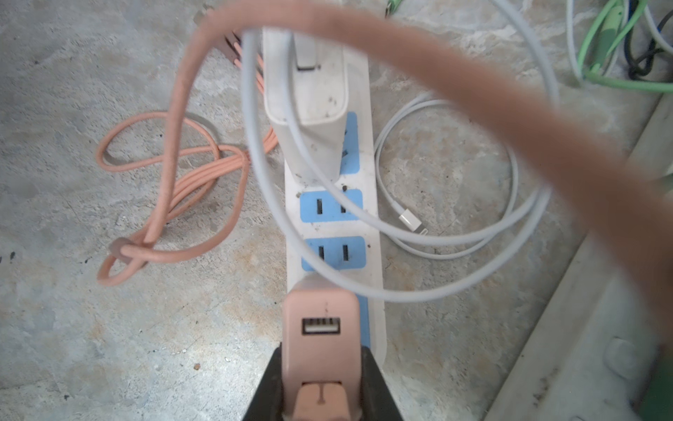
Is the surface at (196, 106) set back farther from the camera than the pink plug seen at (320, 328)? Return a boolean.
True
how far away is the surface at (314, 215) from the pink plug seen at (320, 328)
2.5 inches.
What is the depth value of the surface at (326, 244)?
4.9 inches.
Can you tell how far the white power strip seen at (309, 211) is from the camera?
5.0 inches.
Give me the depth of the surface at (314, 215).
5.0 inches.
closest to cam between the surface at (359, 142) and the surface at (86, 209)?
The surface at (359, 142).
How far does the white power strip seen at (309, 211) sit from the surface at (359, 142)?
1.8 inches.
depth from camera for the surface at (103, 316)
6.0 inches.
